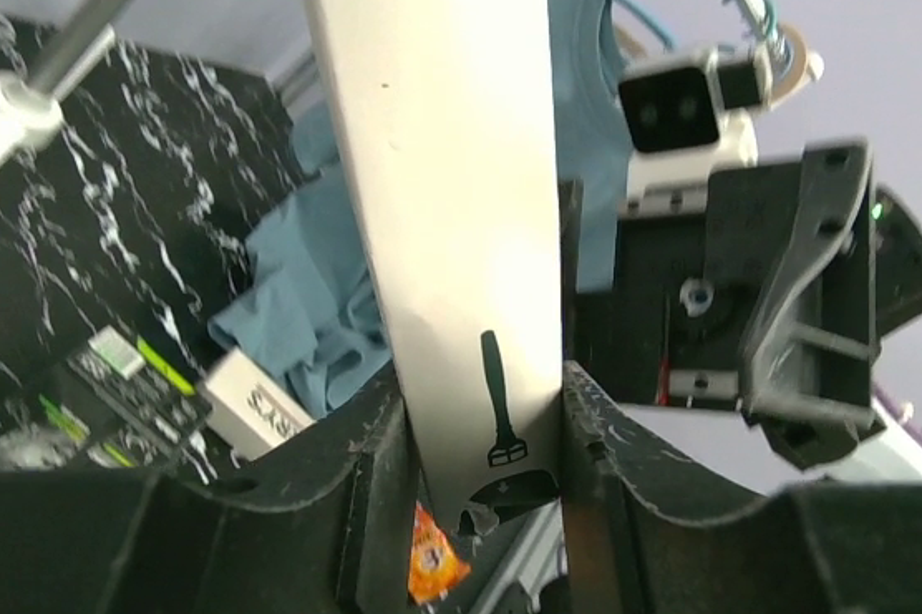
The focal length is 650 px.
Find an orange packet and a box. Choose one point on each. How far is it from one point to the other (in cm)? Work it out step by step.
Orange packet: at (438, 570), depth ≈ 63.0 cm
Box: at (257, 417), depth ≈ 54.1 cm
Gap in the image plane ≈ 22.0 cm
Depth gap = 63.0 - 54.1 = 8.9 cm
Total distance = √(gap in the image plane² + depth gap²) = √(22.0² + 8.9²) = 23.7 cm
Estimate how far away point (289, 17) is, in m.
0.862
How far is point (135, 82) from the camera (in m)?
0.703
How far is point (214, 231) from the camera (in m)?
0.675
